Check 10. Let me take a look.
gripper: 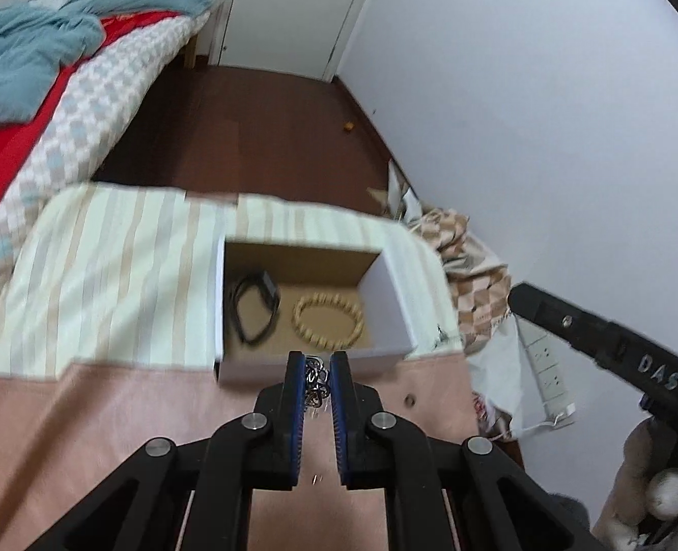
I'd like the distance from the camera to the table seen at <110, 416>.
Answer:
7.9 inches
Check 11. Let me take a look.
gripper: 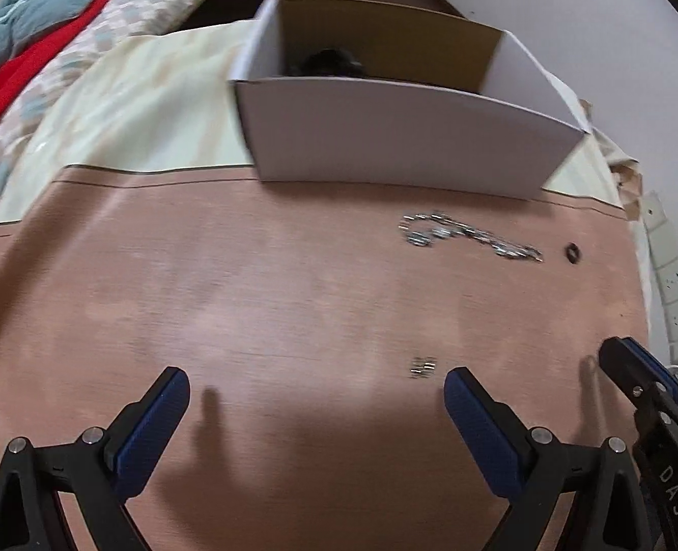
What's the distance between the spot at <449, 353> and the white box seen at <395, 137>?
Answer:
4.2 inches
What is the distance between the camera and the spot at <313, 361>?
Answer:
5.3 inches
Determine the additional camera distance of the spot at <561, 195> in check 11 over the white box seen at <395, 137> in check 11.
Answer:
2.0 inches
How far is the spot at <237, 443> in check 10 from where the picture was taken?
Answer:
2.6 inches
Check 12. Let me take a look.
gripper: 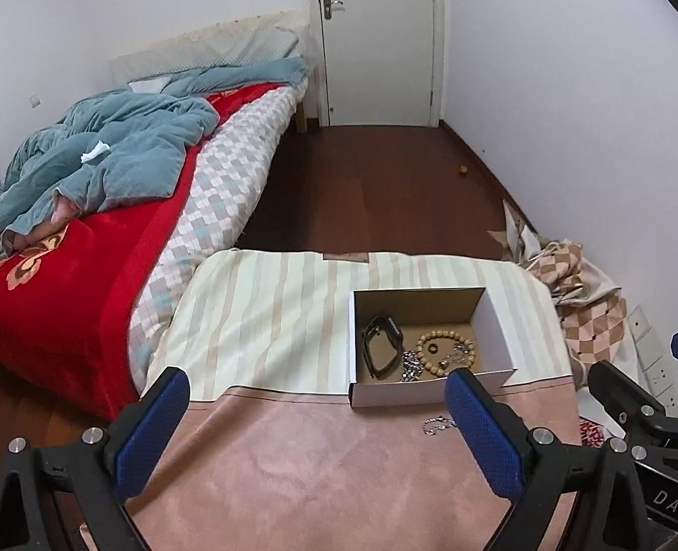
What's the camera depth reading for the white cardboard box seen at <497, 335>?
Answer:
13.3 inches
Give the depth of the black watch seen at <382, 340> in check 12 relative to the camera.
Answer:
15.7 inches
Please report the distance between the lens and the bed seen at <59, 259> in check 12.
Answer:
17.4 inches
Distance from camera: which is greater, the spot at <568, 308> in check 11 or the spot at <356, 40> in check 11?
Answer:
the spot at <356, 40> in check 11
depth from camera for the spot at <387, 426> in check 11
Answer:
5.0 inches
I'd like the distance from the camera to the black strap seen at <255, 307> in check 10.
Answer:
12.8 inches
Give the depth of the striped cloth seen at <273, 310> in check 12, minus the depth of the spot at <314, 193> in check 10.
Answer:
-31.0 inches
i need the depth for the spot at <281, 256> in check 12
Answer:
20.3 inches
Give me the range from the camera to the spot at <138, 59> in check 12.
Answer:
61.3 inches
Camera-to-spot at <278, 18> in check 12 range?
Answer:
59.6 inches
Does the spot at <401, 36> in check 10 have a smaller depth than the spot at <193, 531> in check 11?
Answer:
nope
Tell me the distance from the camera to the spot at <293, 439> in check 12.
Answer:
12.1 inches
